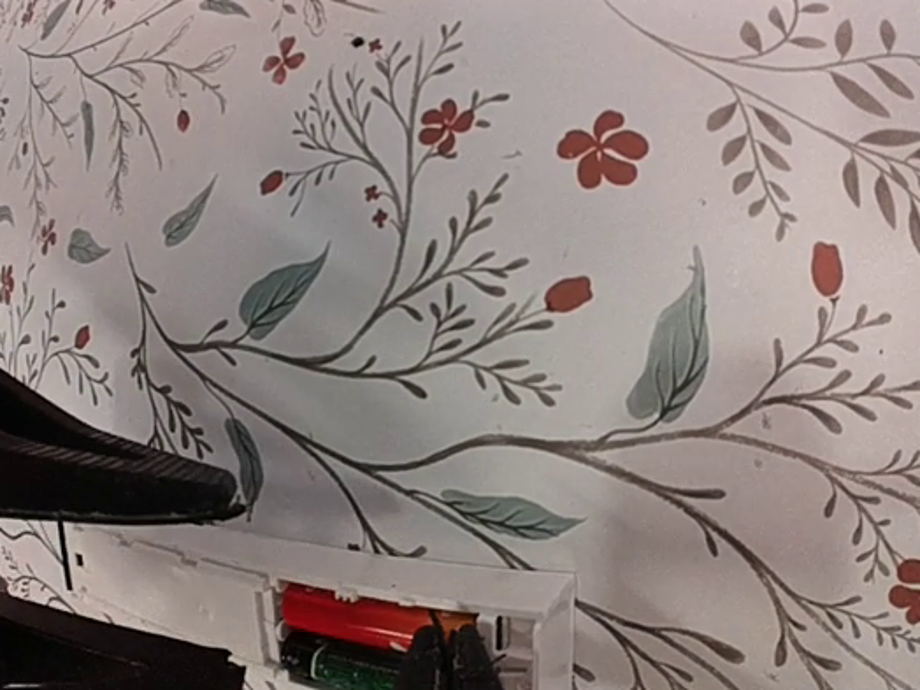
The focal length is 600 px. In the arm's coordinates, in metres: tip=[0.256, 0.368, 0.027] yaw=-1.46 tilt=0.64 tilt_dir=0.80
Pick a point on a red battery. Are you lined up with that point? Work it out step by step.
Red battery: pixel (371, 624)
Going straight down, the gripper lands at: (498, 596)
Gap right in the image ~ -0.017 m
Gap up in the image ~ 0.000 m
Image right, in the arm's axes = (cos(yaw), sin(yaw)) = (cos(-1.46), sin(-1.46)) = (0.111, -0.994)
Image up, in the arm's axes = (-sin(yaw), cos(yaw)) = (0.994, 0.111)
Move = gap right * image right + gap up * image up = -0.017 * (0.111, -0.994) + 0.000 * (0.994, 0.111) = (-0.002, 0.017) m
New position = tip + move = (0.256, 0.368) + (-0.002, 0.017) = (0.254, 0.385) m
Length of the move = sqrt((-0.002)**2 + 0.017**2) = 0.017 m
Lined up (within 0.02 m)? 0.017 < 0.02, so yes
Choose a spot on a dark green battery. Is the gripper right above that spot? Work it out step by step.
Dark green battery: pixel (348, 669)
Going straight down, the gripper lands at: (498, 596)
Gap right in the image ~ -0.022 m
Gap up in the image ~ -0.011 m
Image right, in the arm's axes = (cos(yaw), sin(yaw)) = (cos(-1.46), sin(-1.46)) = (0.111, -0.994)
Image up, in the arm's axes = (-sin(yaw), cos(yaw)) = (0.994, 0.111)
Move = gap right * image right + gap up * image up = -0.022 * (0.111, -0.994) + (-0.011) * (0.994, 0.111) = (-0.013, 0.021) m
New position = tip + move = (0.256, 0.368) + (-0.013, 0.021) = (0.243, 0.389) m
Length of the move = sqrt((-0.013)**2 + 0.021**2) = 0.025 m
Lined up (within 0.02 m)? 0.025 >= 0.02, so no
